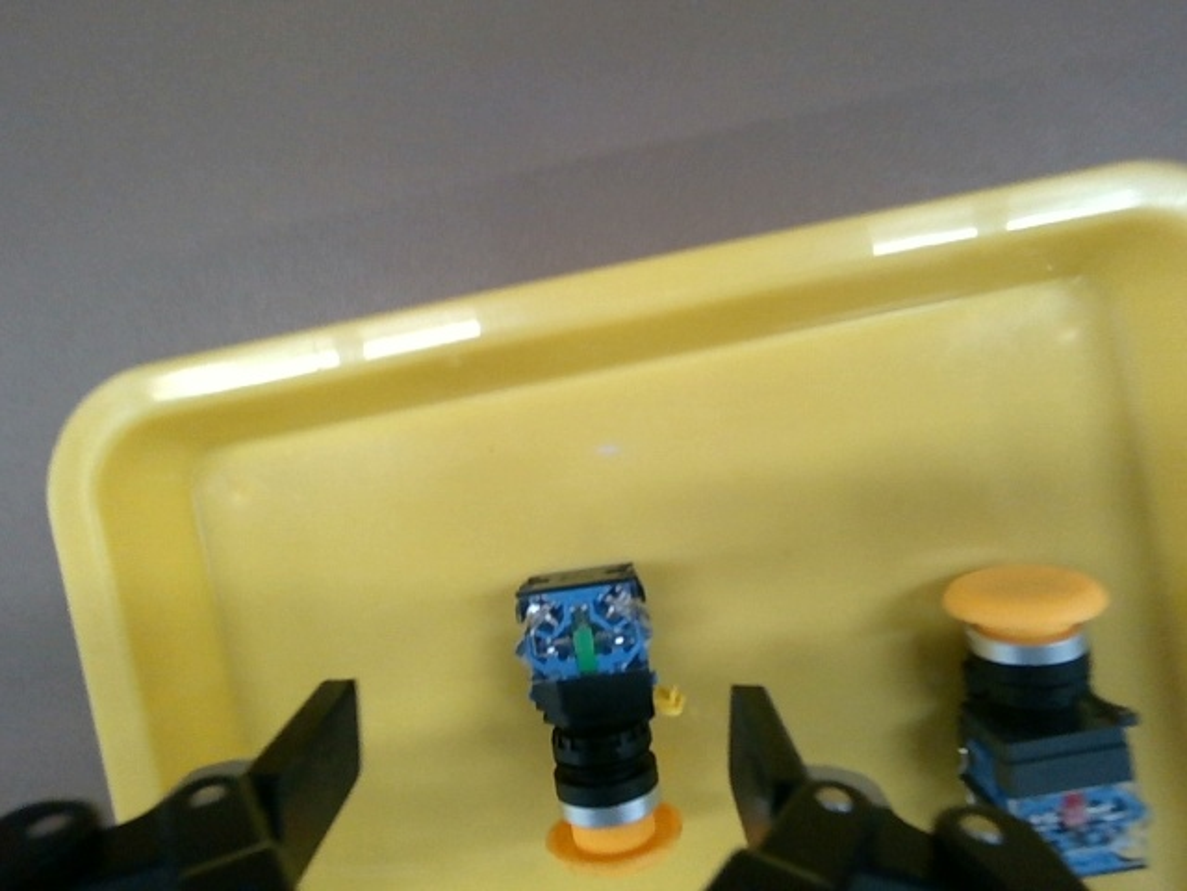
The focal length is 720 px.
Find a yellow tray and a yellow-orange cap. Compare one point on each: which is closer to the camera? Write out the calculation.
Yellow tray: at (279, 557), depth ≈ 22.5 cm
Yellow-orange cap: at (614, 841), depth ≈ 19.1 cm
Depths: 19.1 < 22.5
Answer: yellow-orange cap
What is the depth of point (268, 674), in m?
0.226
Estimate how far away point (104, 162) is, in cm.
22.5
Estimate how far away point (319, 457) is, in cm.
22.3
